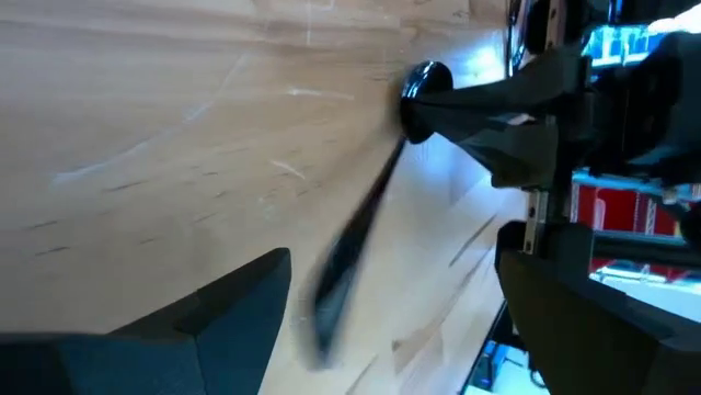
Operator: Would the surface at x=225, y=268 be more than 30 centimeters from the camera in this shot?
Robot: no
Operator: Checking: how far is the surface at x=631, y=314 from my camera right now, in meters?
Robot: 0.064 meters
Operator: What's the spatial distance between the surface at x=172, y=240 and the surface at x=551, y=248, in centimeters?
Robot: 17.6 centimeters
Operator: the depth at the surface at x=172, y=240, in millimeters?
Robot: 99 millimeters
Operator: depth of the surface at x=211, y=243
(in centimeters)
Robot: 10.9 centimeters
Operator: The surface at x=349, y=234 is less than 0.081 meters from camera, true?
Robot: no
